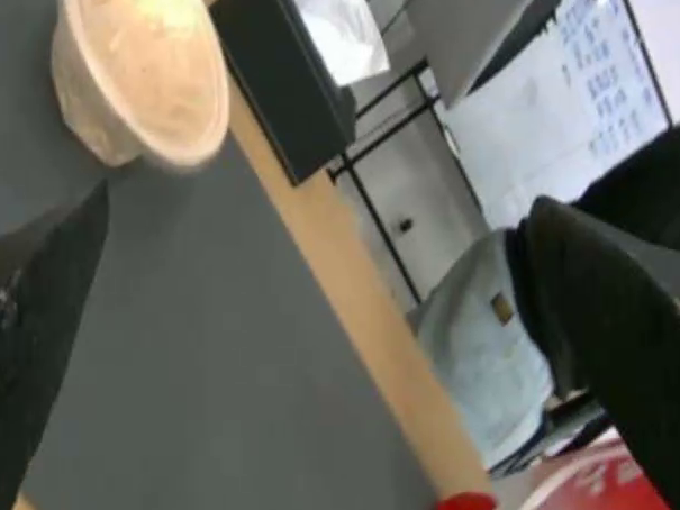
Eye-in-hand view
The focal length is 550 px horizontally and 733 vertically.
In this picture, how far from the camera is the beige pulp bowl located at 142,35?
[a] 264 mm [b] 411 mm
[b]
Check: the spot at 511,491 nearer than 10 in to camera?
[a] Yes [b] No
[b]
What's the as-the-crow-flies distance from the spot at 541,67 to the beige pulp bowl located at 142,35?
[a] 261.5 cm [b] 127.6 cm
[a]
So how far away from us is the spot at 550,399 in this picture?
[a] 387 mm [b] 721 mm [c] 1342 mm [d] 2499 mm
[c]
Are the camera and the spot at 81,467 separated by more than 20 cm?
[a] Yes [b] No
[a]
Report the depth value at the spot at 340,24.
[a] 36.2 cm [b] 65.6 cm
[b]
